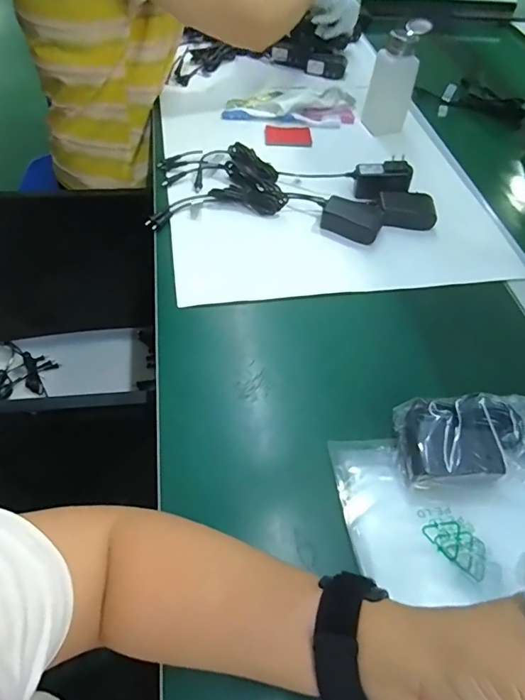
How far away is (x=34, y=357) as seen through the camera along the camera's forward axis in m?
0.95

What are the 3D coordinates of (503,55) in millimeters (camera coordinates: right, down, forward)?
(600, -733, 1159)

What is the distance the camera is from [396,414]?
412mm

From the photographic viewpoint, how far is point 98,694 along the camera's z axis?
17.05 inches

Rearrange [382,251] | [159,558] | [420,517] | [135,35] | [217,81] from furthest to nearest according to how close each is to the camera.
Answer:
[217,81]
[135,35]
[382,251]
[420,517]
[159,558]

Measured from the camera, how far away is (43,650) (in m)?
0.21

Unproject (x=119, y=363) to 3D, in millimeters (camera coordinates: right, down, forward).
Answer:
(-291, 27, 946)

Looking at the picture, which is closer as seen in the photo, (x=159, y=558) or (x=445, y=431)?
(x=159, y=558)

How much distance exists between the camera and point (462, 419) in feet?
1.26

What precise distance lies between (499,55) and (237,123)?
2.754 feet

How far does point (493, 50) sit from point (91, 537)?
4.577ft

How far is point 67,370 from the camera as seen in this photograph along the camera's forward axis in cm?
95.1

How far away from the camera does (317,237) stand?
1.921 ft

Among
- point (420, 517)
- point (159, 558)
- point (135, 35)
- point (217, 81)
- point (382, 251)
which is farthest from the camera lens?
point (217, 81)

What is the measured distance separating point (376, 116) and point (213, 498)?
629mm

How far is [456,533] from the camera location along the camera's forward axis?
1.159 feet

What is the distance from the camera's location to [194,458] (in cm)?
46.9

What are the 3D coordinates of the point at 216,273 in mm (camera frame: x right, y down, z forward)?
(-58, -97, 590)

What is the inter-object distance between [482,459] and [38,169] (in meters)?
1.07

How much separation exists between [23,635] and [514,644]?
0.701ft

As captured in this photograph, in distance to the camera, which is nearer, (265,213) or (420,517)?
(420,517)

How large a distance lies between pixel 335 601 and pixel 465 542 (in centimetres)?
15.4

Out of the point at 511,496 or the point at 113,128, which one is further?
the point at 113,128
